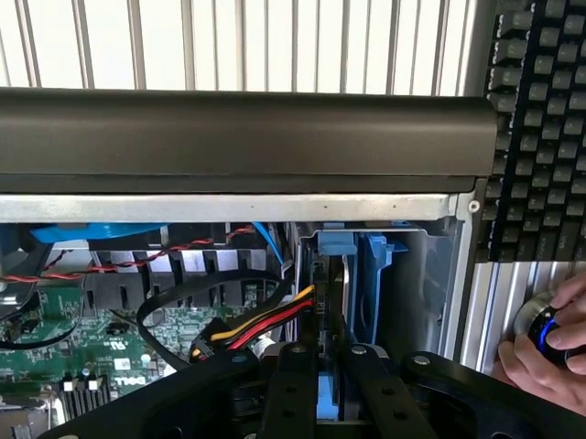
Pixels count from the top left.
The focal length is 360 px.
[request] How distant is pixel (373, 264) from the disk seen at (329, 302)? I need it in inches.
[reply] 1.5 inches
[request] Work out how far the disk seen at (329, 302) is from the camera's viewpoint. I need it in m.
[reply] 0.172 metres
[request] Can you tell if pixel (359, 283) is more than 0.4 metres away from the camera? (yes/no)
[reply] no
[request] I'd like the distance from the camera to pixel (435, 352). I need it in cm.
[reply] 17.8 centimetres
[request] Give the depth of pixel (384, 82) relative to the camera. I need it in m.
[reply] 0.299 metres
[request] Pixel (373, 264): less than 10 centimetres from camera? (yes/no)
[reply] no
